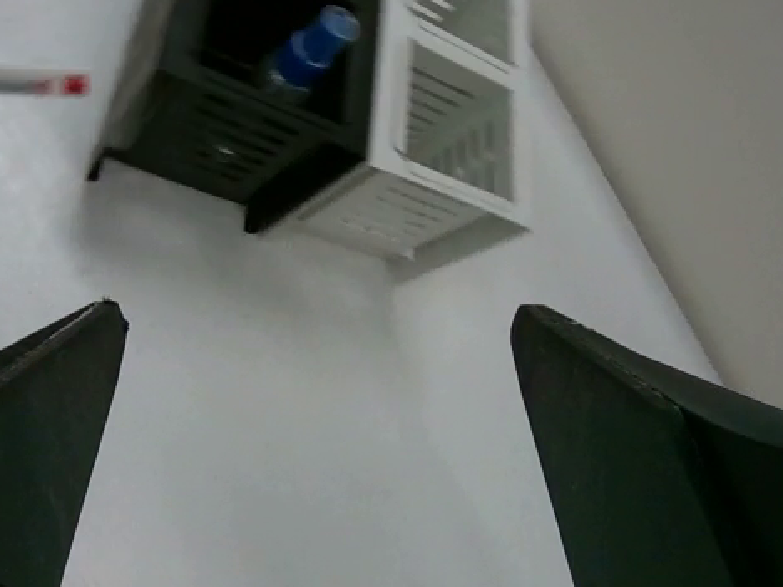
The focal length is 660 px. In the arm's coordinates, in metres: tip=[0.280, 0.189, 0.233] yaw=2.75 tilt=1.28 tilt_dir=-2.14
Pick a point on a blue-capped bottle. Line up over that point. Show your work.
Blue-capped bottle: at (312, 42)
Where the gripper would land: (83, 409)
Gap right in the picture: about 0.051 m
Gap up in the picture: about 0.152 m
Picture right, in the arm's axes = (cos(yaw), sin(yaw)) = (cos(2.75), sin(2.75)) = (-0.924, 0.382)
Picture up, in the arm's axes = (-sin(yaw), cos(yaw)) = (-0.382, -0.924)
Move = gap right * picture right + gap up * picture up = 0.051 * (-0.924, 0.382) + 0.152 * (-0.382, -0.924) = (-0.105, -0.121) m
Target = tip + move = (0.280, 0.189) + (-0.105, -0.121) = (0.175, 0.068) m
Distance to move = sqrt((-0.105)^2 + (-0.121)^2) = 0.160 m
Lined up before the move (within 0.02 m)? 0.160 >= 0.02, so no
